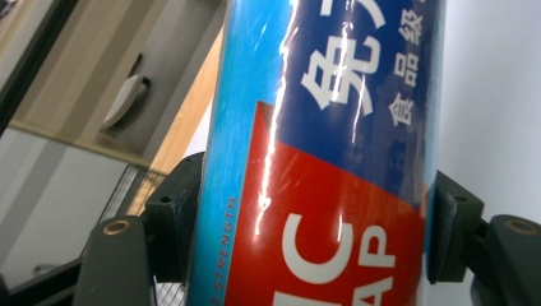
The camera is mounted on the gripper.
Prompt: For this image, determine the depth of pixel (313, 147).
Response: Around 6.0cm.

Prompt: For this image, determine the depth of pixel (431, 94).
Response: Around 7.0cm.

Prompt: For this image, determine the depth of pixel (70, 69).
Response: Around 106.4cm.

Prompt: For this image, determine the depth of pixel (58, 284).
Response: Around 6.2cm.

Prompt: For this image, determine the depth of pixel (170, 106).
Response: Around 141.6cm.

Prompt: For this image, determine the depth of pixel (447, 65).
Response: Around 25.4cm.

